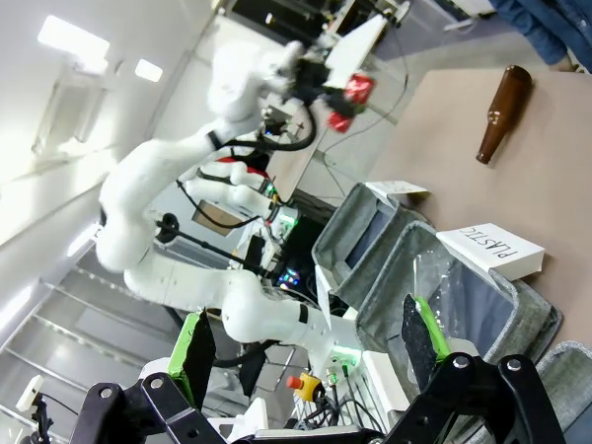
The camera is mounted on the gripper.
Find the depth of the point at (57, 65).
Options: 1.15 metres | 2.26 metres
2.26 metres
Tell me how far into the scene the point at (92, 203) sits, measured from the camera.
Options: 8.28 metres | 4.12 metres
4.12 metres
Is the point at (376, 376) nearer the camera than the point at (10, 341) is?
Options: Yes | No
Yes
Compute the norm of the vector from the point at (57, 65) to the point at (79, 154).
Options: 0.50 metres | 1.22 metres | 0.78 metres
1.22 metres
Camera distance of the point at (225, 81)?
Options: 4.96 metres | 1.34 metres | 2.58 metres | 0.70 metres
0.70 metres
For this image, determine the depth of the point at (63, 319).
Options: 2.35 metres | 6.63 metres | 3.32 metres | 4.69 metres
3.32 metres
